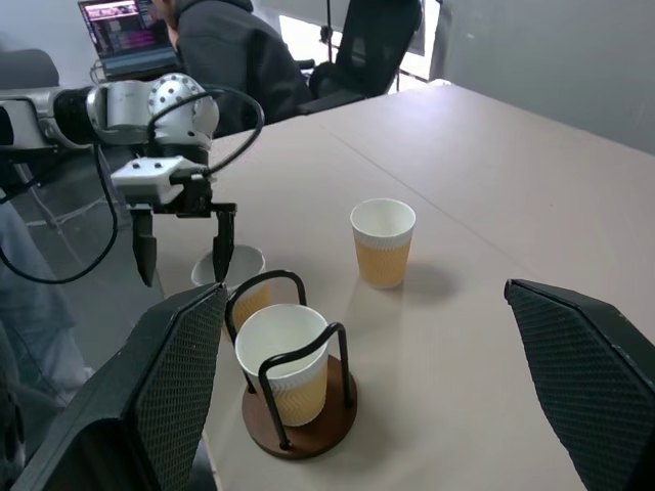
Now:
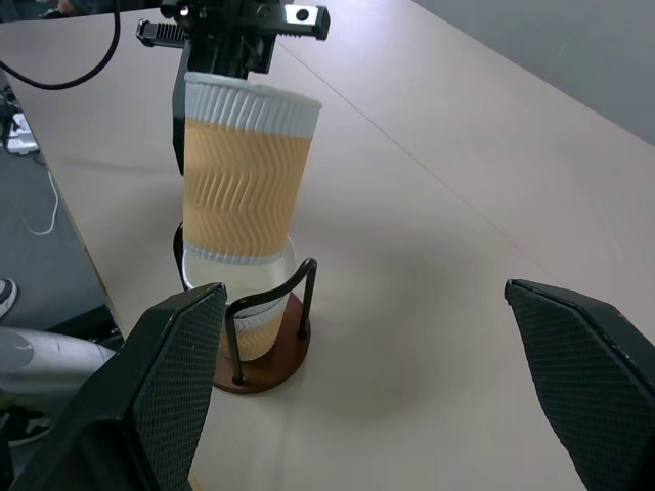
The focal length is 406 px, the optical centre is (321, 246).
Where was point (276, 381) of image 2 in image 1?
[321, 448]
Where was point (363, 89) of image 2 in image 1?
[430, 178]
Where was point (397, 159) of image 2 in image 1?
[461, 239]
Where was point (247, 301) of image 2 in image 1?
[275, 355]
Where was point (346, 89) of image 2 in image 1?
[413, 180]
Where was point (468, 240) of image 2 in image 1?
hidden
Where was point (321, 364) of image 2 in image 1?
[369, 437]
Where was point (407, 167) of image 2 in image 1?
[472, 246]
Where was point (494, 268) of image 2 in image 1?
hidden
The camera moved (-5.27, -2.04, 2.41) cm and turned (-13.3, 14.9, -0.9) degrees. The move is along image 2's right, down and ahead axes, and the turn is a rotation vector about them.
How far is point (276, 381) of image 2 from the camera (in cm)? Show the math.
Same point in image 1: (321, 448)
Lens distortion: small
Without the rotation = (321, 448) rotated by (13.3, -14.9, 0.9) degrees = (215, 344)
Parallax in x = 215 - 276 = -61 px
Pixels from centre = 215 - 321 = -106 px
Depth = (focal length * move right - pixels from centre * move ahead) / parallax = (406 * (-5.27) - (-106) * 2.41) / (-61) = (-2139.62 - (-255.46)) / (-61) = -1884.16 / (-61) = 30.9 cm
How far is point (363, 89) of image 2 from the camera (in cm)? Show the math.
Same point in image 1: (430, 178)
Lens distortion: small
Without the rotation = (430, 178) rotated by (13.3, -14.9, 0.9) degrees = (327, 80)
Parallax in x = 327 - 363 = -36 px
Pixels from centre = 327 - 321 = 6 px
Depth = (focal length * move right - pixels from centre * move ahead) / parallax = (406 * (-5.27) - 6 * 2.41) / (-36) = (-2139.62 - 14.46) / (-36) = -2154.08 / (-36) = 59.8 cm
